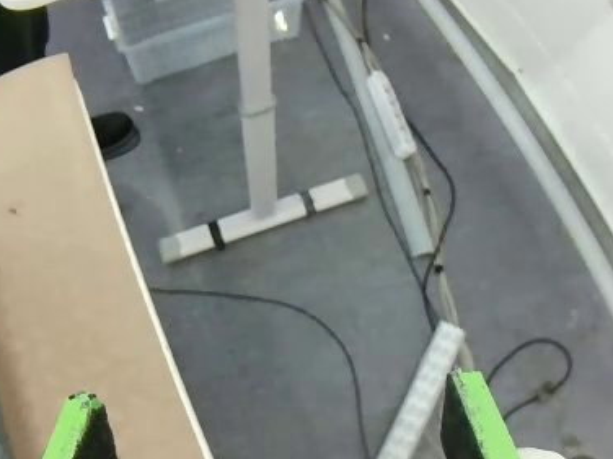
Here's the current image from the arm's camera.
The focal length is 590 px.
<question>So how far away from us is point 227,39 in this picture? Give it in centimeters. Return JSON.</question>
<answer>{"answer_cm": 155.3}</answer>
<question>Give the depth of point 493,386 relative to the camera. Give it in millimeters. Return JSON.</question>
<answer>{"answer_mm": 1224}</answer>
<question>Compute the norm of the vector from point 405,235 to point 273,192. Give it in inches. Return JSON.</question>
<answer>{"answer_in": 13.3}</answer>
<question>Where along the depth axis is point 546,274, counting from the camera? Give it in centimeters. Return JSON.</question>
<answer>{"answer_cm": 134.7}</answer>
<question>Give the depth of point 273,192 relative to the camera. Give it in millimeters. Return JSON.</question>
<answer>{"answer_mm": 1268}</answer>
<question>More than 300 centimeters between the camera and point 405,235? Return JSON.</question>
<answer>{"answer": false}</answer>
